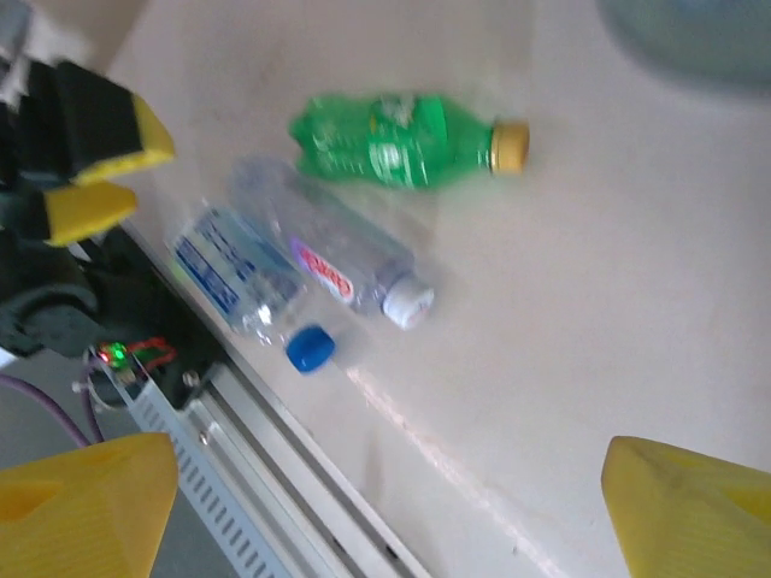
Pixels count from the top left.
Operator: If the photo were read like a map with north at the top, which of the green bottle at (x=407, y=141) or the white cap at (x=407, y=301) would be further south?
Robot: the white cap
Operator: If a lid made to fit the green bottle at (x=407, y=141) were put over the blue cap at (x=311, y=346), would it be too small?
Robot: no
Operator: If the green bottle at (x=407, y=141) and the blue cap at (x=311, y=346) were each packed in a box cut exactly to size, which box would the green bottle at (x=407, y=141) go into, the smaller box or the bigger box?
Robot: the bigger box
